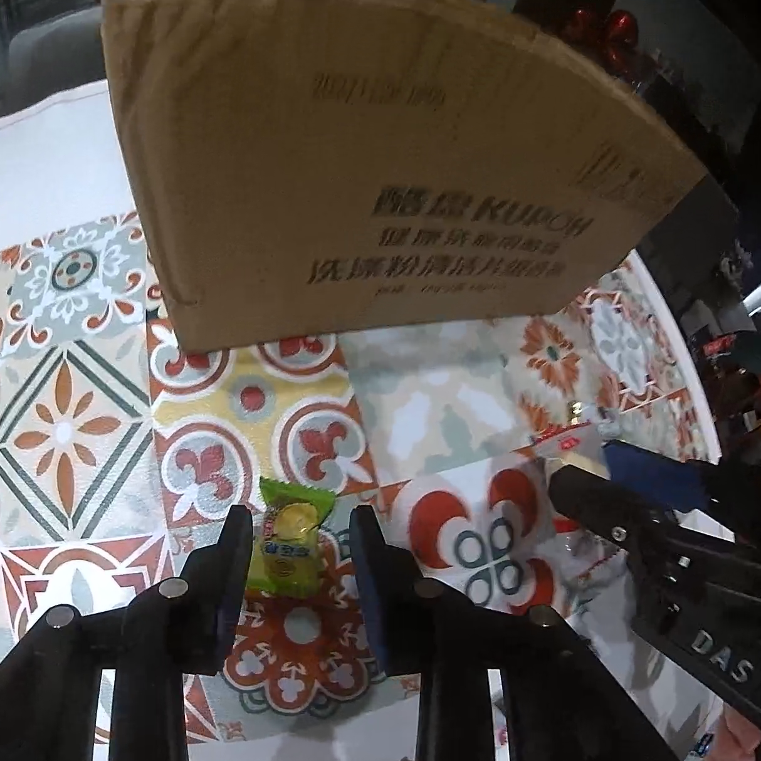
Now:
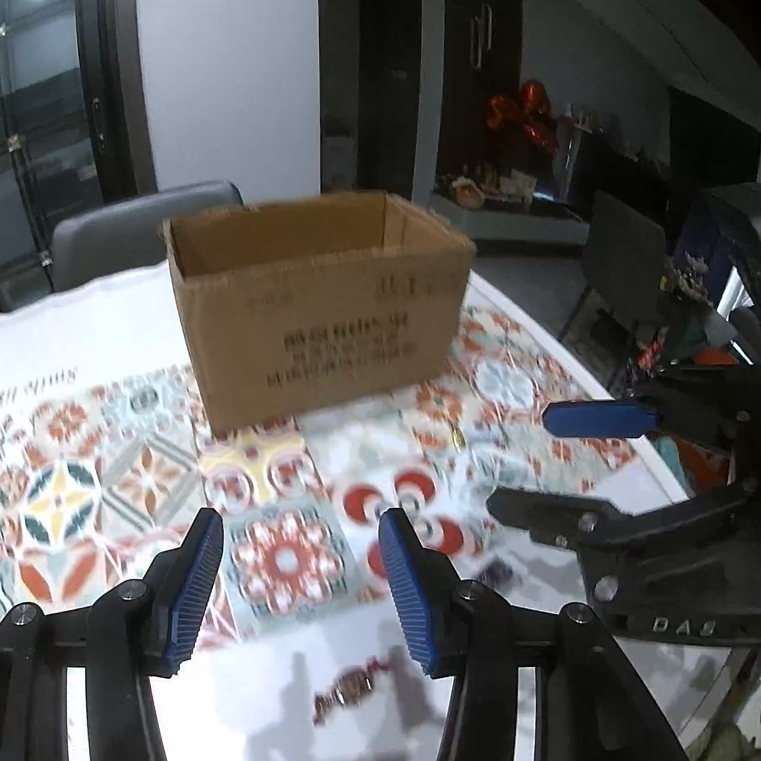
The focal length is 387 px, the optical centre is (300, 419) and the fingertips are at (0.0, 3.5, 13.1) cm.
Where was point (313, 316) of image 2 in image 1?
[457, 171]
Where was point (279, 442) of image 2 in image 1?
[307, 384]
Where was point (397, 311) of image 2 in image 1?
[583, 213]
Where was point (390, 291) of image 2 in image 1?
[598, 178]
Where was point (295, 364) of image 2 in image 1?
[380, 250]
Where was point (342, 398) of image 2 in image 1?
[424, 317]
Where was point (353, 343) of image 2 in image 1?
[496, 238]
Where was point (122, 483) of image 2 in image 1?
[22, 435]
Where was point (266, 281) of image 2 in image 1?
[395, 32]
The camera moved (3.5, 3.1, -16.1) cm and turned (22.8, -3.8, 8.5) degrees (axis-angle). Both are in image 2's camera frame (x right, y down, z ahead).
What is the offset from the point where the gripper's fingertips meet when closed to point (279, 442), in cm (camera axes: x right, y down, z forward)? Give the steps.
In image 1: (307, 384)
Lens distortion: small
With the camera's turn undone = (307, 384) rotated by (-22.8, 3.8, -8.5) degrees = (340, 539)
Parallax in y = 539 - 442 = 97 px
Pixels from centre = 539 - 419 = 120 px
Depth = (focal length * move down - pixels from centre * move ahead) / parallax = (387 * 3.1 - 120 * (-16.1)) / 97 = (1199.7 - (-1932)) / 97 = 3131.7 / 97 = 32.3 cm
Right of the camera = (x - centre x) * depth / focal length = (279 - 300) * 32.3 / 387 = -1.8 cm
Down from the camera = (y - centre y) * depth / focal length = (442 - 419) * 32.3 / 387 = 1.9 cm
Offset = (right, down, depth) - fingertips = (-1.8, 1.9, 32.3) - (0.0, 3.5, 13.1) = (-1.8, -1.6, 19.2) cm
Would closing now pinch that exact spot? no
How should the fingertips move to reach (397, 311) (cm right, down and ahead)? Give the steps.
In image 1: (583, 213)
Lens distortion: too large to triangulate
Depth: about 28.7 cm
Right of the camera: about 7.5 cm
Down from the camera: about -8.4 cm
Offset = (right, down, depth) - fingertips = (7.5, -8.4, 28.7) - (0.0, 3.5, 13.1) = (7.5, -11.9, 15.6) cm
Would closing now pinch that exact spot? no
